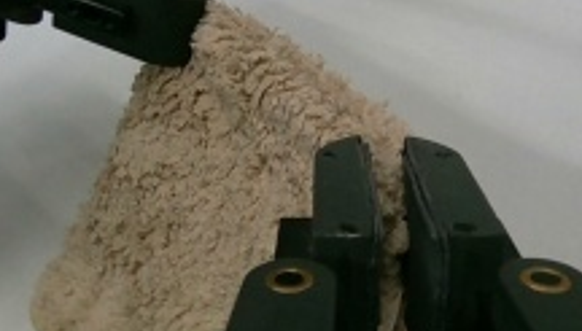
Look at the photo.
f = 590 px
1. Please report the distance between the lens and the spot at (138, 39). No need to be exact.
Around 17 centimeters
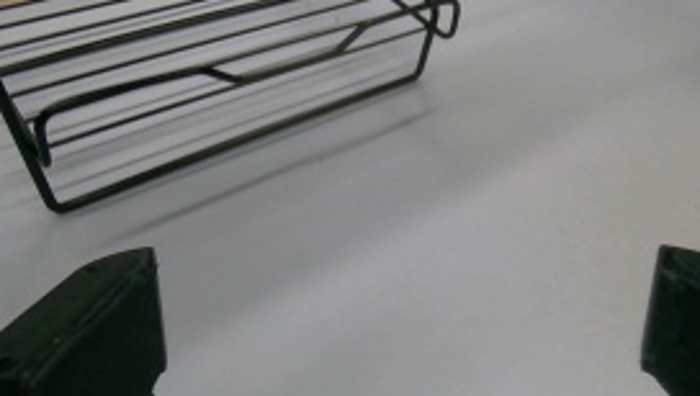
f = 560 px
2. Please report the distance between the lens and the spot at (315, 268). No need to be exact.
Around 22 centimeters
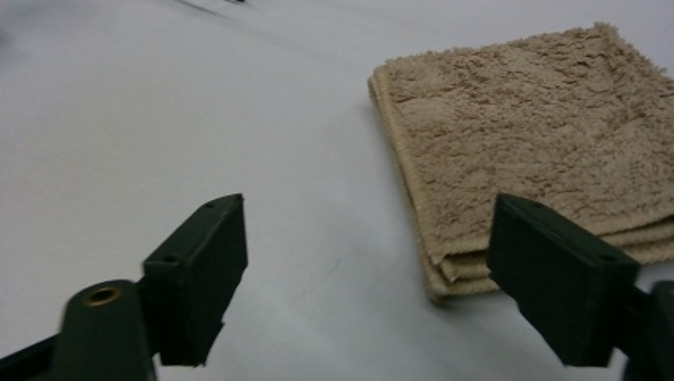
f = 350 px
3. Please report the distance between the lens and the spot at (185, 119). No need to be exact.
Around 22 centimeters
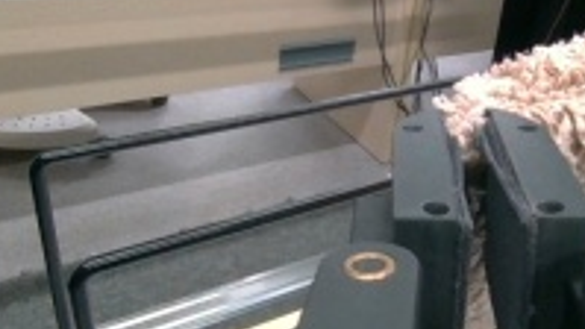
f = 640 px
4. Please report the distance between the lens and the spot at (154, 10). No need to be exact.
Around 136 centimeters
